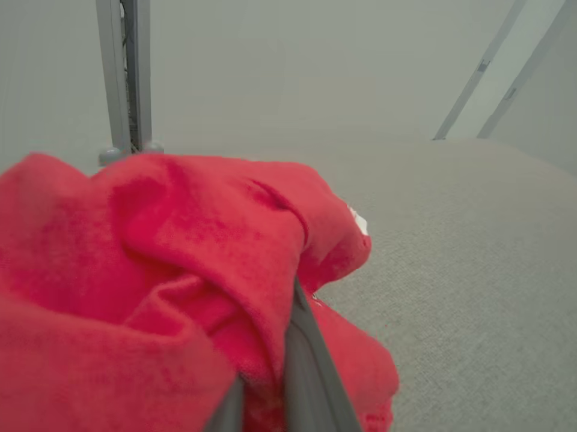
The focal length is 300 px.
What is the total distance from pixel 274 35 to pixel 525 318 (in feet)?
1.870

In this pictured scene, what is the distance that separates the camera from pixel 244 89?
598 millimetres

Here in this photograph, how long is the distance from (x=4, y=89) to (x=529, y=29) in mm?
1186

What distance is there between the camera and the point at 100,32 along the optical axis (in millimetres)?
390

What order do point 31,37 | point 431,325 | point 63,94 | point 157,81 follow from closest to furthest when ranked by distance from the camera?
1. point 431,325
2. point 31,37
3. point 63,94
4. point 157,81

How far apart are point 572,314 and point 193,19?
57.1 cm

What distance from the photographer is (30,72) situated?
36.7 cm

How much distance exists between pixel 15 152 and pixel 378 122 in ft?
2.947

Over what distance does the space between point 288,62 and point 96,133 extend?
39.8cm

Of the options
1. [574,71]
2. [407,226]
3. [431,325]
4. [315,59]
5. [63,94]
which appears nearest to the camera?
[431,325]

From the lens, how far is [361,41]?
2.271 feet

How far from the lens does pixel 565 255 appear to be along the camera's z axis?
278 millimetres

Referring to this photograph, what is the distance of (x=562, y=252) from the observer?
0.926 ft

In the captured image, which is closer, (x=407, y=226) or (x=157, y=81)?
(x=407, y=226)

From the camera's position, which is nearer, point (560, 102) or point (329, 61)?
point (329, 61)

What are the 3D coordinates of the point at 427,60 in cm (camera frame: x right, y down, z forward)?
(39.7, -44.8, 88.3)

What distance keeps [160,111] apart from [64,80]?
6.11 inches

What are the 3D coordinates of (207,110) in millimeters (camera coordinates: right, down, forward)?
(-163, -212, 578)

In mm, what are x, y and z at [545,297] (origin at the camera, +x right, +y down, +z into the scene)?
(185, 59, 228)

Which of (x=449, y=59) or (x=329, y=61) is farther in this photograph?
(x=449, y=59)

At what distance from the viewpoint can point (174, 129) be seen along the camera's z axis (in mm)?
561

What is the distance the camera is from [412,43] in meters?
0.806

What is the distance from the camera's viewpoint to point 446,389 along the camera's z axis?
15.8 cm
